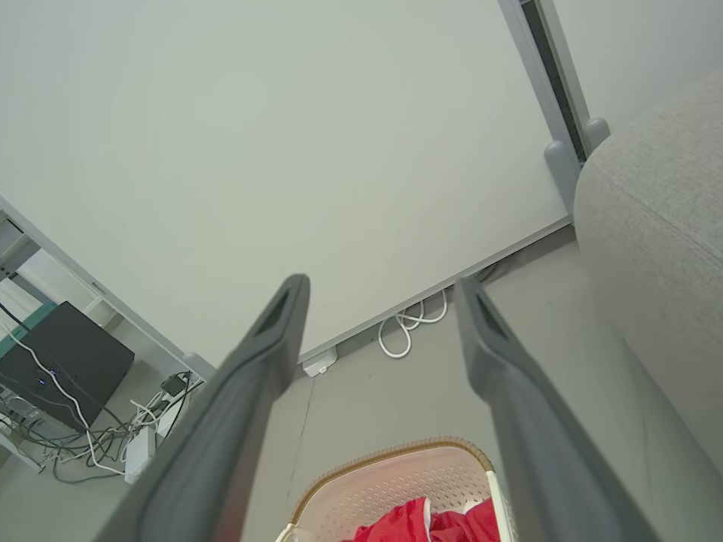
Prompt: What's the front-to-back distance from the spot at pixel (x=470, y=94) to the spot at pixel (x=79, y=379), relative to the camera? Roughly is fine. Spell it out.
Response: One hundred fourteen centimetres

Prompt: What's the distance from my viewpoint to the spot at pixel (x=257, y=95)? Roughly is fine. Spell it out.
Response: Sixty-three centimetres

Prompt: Which one is closer up, the spot at pixel (x=117, y=486) or the spot at pixel (x=1, y=439)?
Response: The spot at pixel (x=117, y=486)

Prompt: What's the distance from my viewpoint to the spot at pixel (x=346, y=226)? Roughly is fine. Spell it out.
Response: Seventy-six centimetres

Prompt: Estimate the distance from the camera to the spot at pixel (x=144, y=41). Roughly is fine. Spell it out.
Response: Fifty-nine centimetres

Prompt: If you stretched a string from the spot at pixel (x=144, y=41) straight to the spot at pixel (x=470, y=94), how long would it be? Roughly is fine. Spell it out.
Response: Fifty-four centimetres

